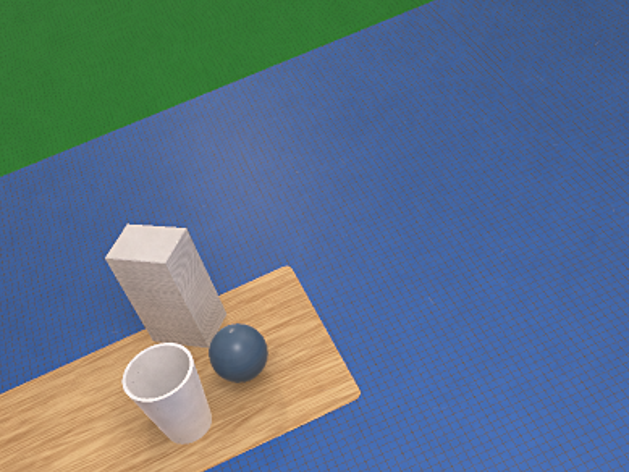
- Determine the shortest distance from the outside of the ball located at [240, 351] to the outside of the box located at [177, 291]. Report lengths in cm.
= 2.9
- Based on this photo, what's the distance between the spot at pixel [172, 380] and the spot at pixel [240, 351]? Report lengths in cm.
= 7.1
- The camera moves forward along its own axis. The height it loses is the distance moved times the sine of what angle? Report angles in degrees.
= 41
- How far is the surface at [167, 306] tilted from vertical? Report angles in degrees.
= 0
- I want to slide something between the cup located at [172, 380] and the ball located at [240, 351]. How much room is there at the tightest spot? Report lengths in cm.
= 2.1
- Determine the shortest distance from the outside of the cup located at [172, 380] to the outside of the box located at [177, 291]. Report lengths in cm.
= 5.9
